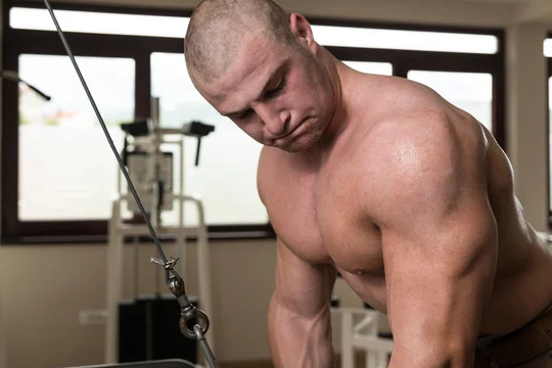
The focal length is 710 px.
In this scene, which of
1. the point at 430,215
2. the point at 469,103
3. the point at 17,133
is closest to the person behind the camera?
the point at 430,215

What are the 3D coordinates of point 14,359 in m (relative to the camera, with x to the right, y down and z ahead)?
(-1.48, 0.99, 4.03)

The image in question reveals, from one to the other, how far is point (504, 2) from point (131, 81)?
2.56m

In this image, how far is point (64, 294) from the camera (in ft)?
13.4

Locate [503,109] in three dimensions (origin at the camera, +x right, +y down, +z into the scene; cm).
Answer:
(158, -51, 490)

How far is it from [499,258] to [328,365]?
1.05ft

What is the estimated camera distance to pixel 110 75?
166 inches

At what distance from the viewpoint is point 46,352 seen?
4.09m

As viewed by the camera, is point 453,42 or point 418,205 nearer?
point 418,205

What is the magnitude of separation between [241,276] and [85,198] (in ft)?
3.43

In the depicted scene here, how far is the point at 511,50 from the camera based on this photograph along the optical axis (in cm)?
484

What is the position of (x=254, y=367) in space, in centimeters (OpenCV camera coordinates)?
(-13, 111, 428)

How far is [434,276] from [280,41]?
0.29 m

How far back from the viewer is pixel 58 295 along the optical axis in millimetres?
4081

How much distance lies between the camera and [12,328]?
404 cm

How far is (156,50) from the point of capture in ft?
14.0

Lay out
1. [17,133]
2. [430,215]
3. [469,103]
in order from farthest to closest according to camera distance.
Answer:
[469,103] → [17,133] → [430,215]

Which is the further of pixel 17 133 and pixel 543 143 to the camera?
pixel 543 143

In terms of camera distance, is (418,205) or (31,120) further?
(31,120)

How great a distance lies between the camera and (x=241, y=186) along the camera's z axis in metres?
4.41

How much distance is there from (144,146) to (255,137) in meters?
2.97

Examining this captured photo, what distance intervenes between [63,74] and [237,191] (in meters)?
1.24

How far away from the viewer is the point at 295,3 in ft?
14.6
